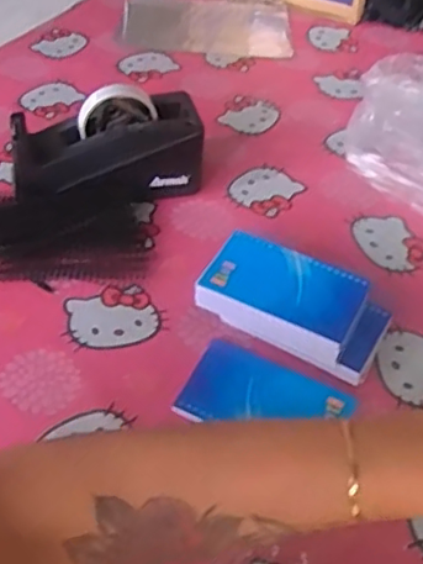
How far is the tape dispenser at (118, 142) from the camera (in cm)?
74.9
